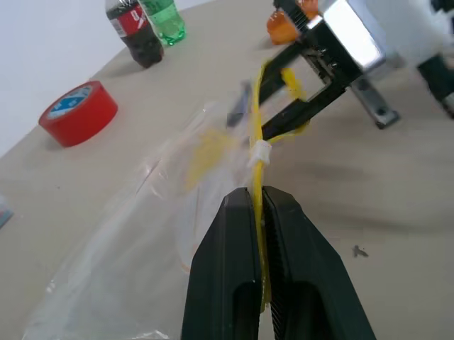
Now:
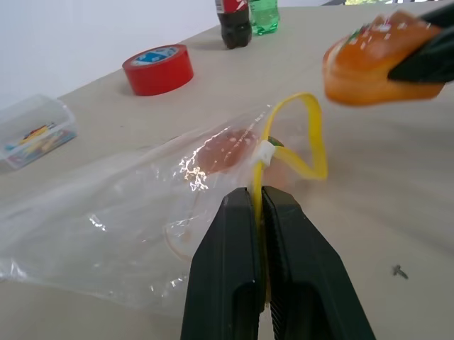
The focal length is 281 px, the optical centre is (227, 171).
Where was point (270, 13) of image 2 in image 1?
[174, 21]
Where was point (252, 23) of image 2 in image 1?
[160, 36]
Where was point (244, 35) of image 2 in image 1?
[155, 51]
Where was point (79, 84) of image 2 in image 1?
[1, 153]
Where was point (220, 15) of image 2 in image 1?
[123, 38]
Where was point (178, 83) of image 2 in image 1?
[105, 121]
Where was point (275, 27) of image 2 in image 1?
[183, 33]
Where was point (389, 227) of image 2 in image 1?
[339, 209]
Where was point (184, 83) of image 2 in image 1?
[111, 119]
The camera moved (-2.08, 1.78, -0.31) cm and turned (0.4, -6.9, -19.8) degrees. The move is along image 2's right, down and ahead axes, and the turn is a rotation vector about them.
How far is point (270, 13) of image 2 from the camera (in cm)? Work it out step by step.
In image 1: (174, 21)
Lens distortion: small
With the camera's turn undone = (174, 21) rotated by (-0.4, 6.9, 19.8) degrees = (261, 21)
Disparity in x = 261 - 270 = -9 px, too small to triangulate
Estimated depth ≈ 55.8 cm
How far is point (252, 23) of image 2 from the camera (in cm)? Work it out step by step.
In image 1: (160, 36)
Lens distortion: small
With the camera's turn undone = (160, 36) rotated by (-0.4, 6.9, 19.8) degrees = (243, 31)
Disparity in x = 243 - 252 = -9 px, too small to triangulate
Estimated depth ≈ 58.5 cm
